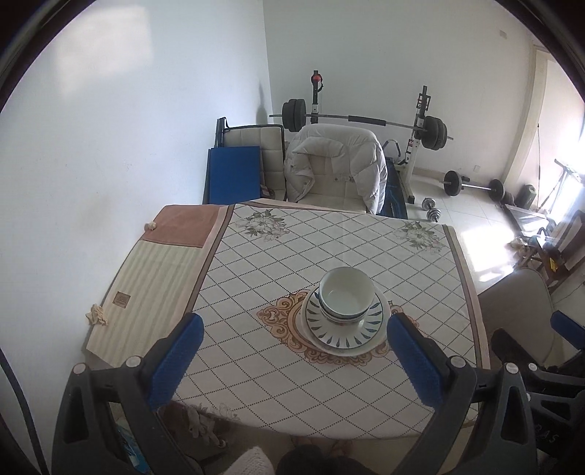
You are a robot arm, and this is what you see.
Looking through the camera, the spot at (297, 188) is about 51.0 inches away.
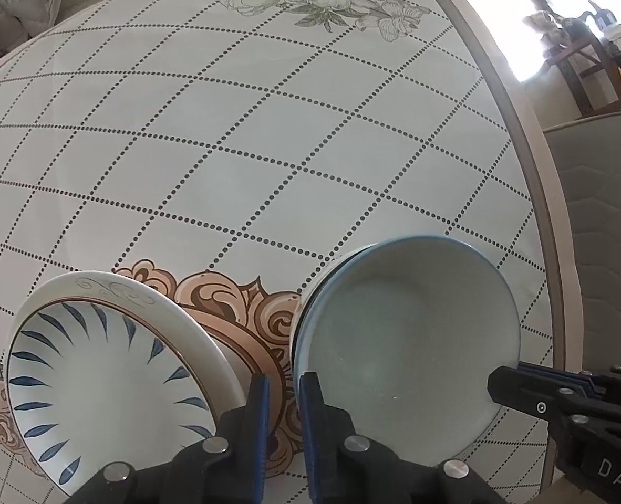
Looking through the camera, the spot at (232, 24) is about 8.9 inches away.
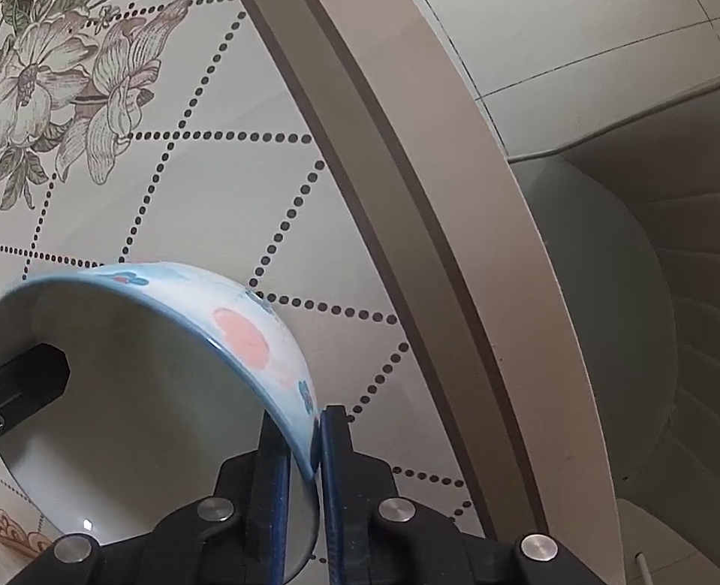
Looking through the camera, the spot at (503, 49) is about 30.9 inches away.
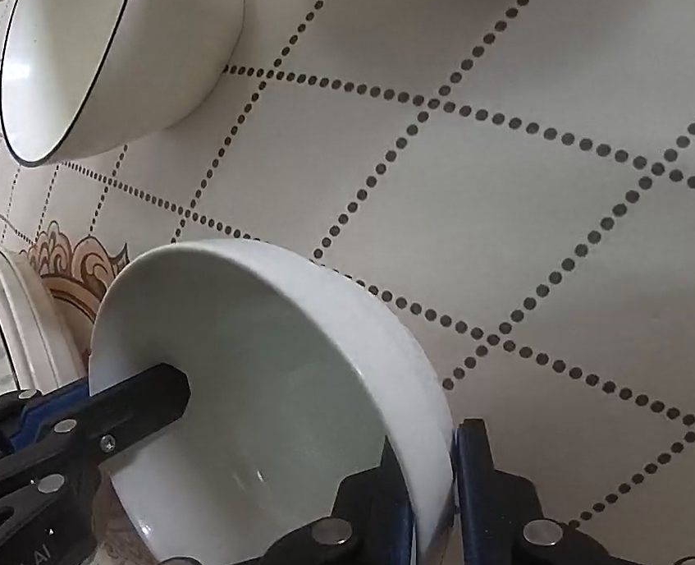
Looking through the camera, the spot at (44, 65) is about 7.1 inches away.
